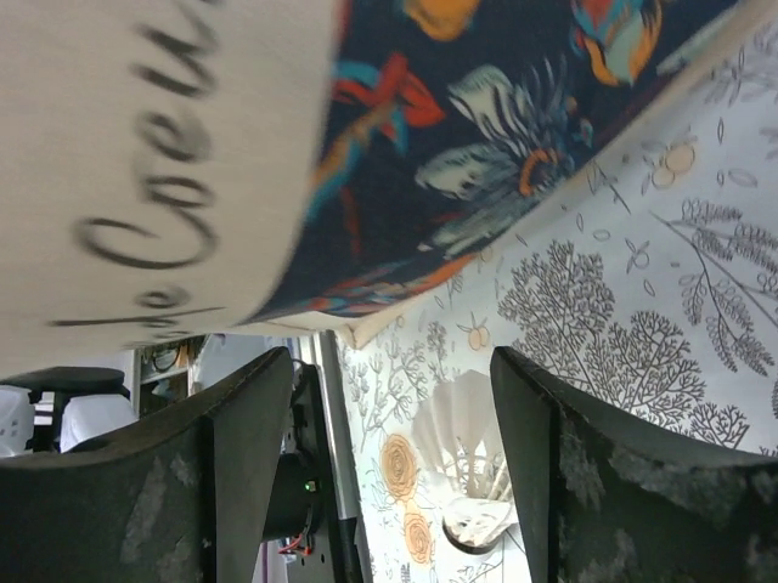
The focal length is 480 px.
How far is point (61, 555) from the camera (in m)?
0.053
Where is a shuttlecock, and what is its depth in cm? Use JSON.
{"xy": [455, 431], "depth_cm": 25.1}
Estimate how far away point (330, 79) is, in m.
0.085
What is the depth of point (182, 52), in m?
0.068
